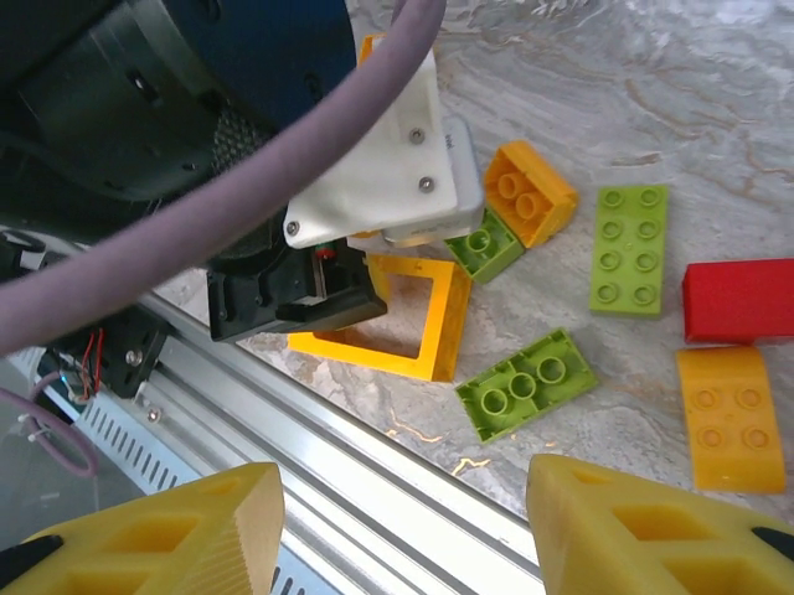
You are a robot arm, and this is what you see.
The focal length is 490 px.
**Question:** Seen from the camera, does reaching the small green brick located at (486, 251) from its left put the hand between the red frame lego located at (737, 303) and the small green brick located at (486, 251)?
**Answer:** no

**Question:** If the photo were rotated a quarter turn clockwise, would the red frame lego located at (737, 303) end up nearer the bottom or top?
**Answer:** bottom

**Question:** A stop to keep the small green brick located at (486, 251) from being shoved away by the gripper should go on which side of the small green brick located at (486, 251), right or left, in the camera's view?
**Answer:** right

